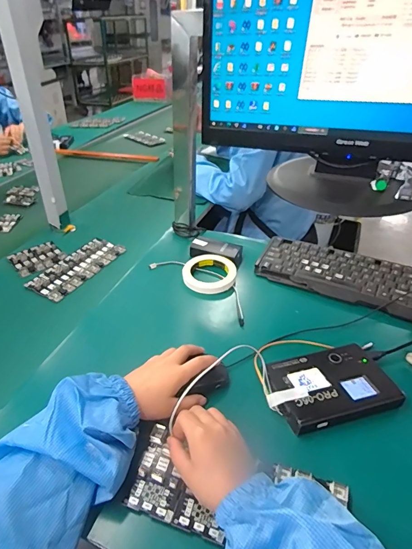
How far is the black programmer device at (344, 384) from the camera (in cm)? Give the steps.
Edge pixels: (278, 408), (389, 376)
Real span ≈ 15.7 cm
Span in the image = √((389 - 278)² + (408 - 376)²) = 116 px
Focal length ≈ 360 px
Depth = focal length · real span / span in the image = 360 · 15.7 / 116 = 48.7 cm
